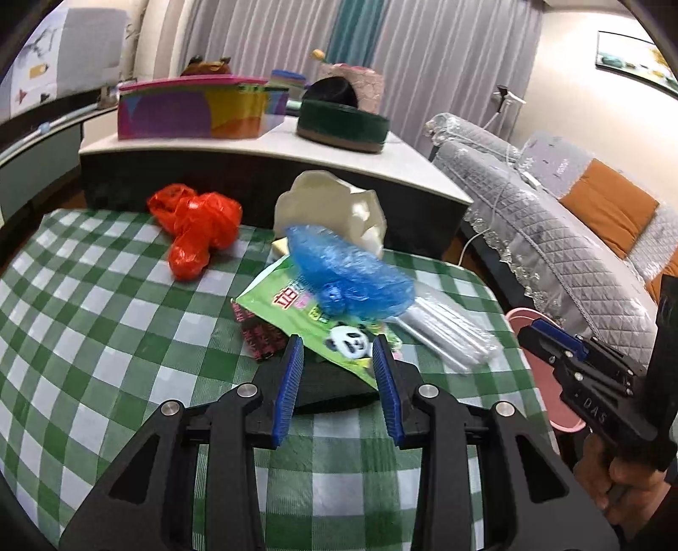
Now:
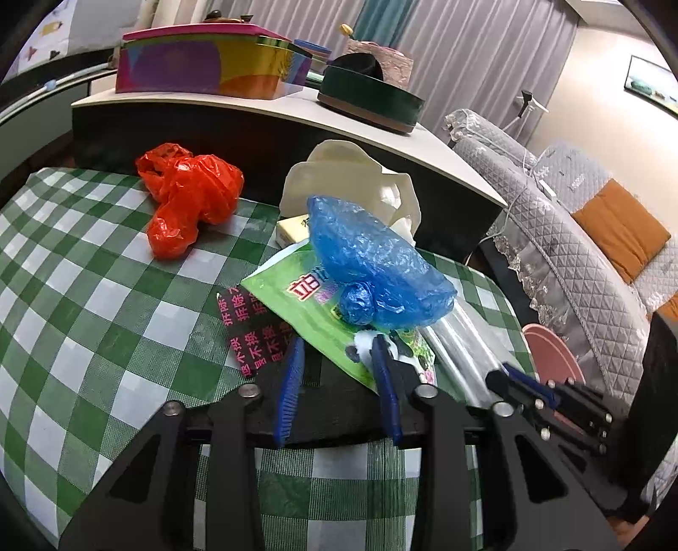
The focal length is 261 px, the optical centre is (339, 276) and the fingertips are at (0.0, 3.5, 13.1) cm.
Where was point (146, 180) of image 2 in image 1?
[159, 217]
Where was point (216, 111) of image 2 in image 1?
[211, 154]
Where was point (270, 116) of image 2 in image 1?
[257, 155]
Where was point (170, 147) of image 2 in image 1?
[177, 188]
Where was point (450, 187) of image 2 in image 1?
[418, 194]
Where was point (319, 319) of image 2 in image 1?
[300, 321]
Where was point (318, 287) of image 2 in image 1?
[296, 297]
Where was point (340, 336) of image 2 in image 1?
[319, 333]
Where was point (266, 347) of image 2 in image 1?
[271, 336]
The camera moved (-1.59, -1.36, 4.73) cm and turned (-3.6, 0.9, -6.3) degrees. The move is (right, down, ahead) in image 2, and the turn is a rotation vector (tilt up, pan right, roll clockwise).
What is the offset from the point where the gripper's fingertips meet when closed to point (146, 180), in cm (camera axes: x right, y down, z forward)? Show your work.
Match in image 1: (159, 217)
Lens distortion: too large to triangulate
Depth by eye: about 19.7 cm
Right of the camera: about -19.5 cm
Down from the camera: about -9.7 cm
Offset = (right, down, depth) - fingertips = (-19.5, -9.7, 19.7) - (0.0, 3.5, 13.1) = (-19.5, -13.2, 6.6) cm
Between the fingers? no
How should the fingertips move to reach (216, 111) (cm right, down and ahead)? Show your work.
Match in image 1: (211, 154)
Lens distortion: too large to triangulate
Depth by eye: about 19.2 cm
Right of the camera: about -11.7 cm
Down from the camera: about -15.7 cm
Offset = (right, down, depth) - fingertips = (-11.7, -15.7, 19.2) - (0.0, 3.5, 13.1) = (-11.7, -19.2, 6.1) cm
Between the fingers? no
